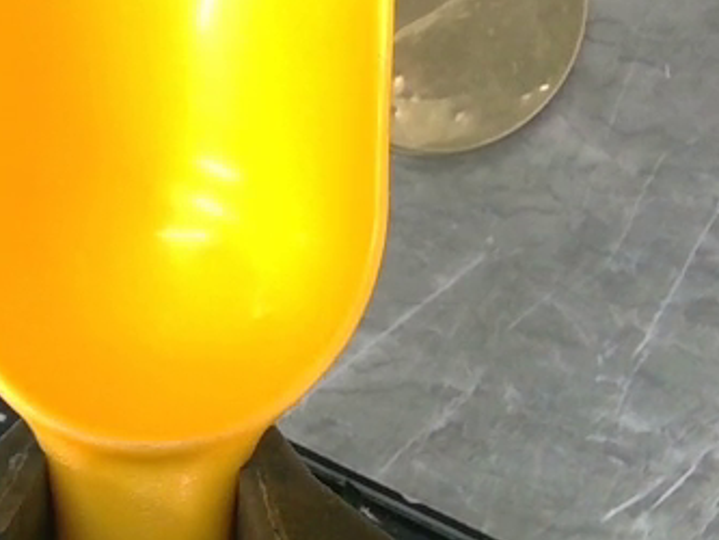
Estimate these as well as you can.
### Which is the closer of the two, pixel x=337, y=126 or pixel x=713, y=22? Use a full sentence.
Of pixel x=337, y=126 and pixel x=713, y=22, the one in front from the camera's view is pixel x=337, y=126.

### Work out which of pixel x=37, y=521 and pixel x=499, y=342 is closer to the camera. Use a full sentence.
For pixel x=37, y=521 versus pixel x=499, y=342, closer to the camera is pixel x=37, y=521.

### Can you measure pixel x=655, y=46 to pixel x=713, y=22? Use a full sentence.
The estimated distance from pixel x=713, y=22 to pixel x=655, y=46 is 1.7 cm.

### Camera-to-pixel x=303, y=1 range? Use a full sentence.
Looking through the camera, pixel x=303, y=1 is about 12.5 cm away.

### Compared with pixel x=91, y=327, is pixel x=655, y=46 closer to the camera?
No.

### For the log: distance between pixel x=303, y=1 and pixel x=499, y=342? Use a full sentence.
Going straight from pixel x=303, y=1 to pixel x=499, y=342 covers 21.2 cm.

### Distance from pixel x=337, y=126 to pixel x=37, y=521? Use a full sentence.
The straight-line distance between pixel x=37, y=521 and pixel x=337, y=126 is 6.2 cm.

